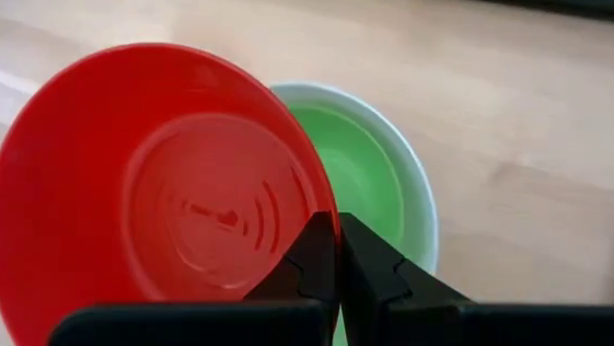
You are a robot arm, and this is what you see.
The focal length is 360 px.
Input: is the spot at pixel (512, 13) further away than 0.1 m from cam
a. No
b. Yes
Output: b
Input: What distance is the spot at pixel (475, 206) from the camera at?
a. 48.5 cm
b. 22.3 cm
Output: b
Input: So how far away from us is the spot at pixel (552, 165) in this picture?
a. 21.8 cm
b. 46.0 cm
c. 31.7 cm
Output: a
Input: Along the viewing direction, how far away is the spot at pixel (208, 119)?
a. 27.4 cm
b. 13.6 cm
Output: b
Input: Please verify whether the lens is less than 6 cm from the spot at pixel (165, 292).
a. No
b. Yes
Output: a
